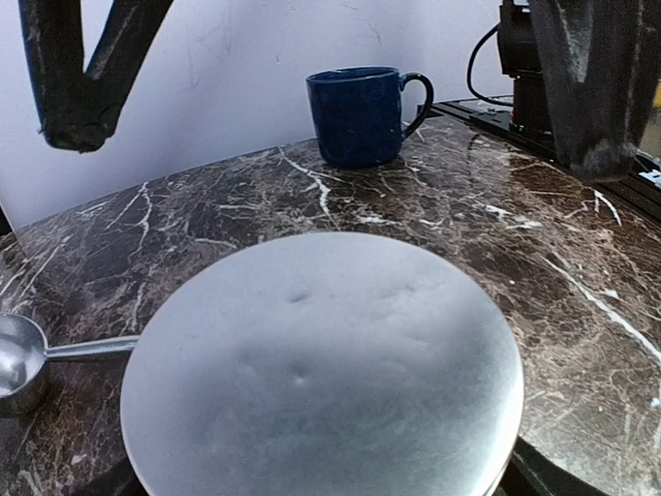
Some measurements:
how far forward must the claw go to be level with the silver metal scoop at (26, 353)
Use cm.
4 centimetres
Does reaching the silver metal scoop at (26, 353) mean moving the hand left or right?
Left
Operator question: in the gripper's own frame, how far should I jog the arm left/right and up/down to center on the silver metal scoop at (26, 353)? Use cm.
Left by 17 centimetres, down by 2 centimetres
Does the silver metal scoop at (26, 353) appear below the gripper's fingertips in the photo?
No
